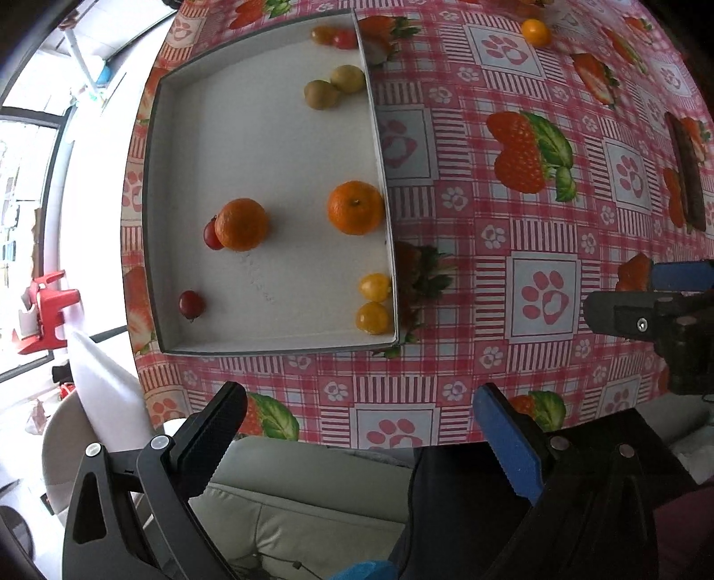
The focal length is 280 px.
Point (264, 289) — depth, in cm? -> About 21.7 cm.
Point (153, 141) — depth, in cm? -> About 17.9 cm.
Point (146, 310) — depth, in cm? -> About 22.6 cm.
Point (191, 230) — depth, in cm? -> About 21.6 cm.
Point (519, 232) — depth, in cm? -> About 18.8 cm.
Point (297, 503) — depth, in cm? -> About 51.3 cm.
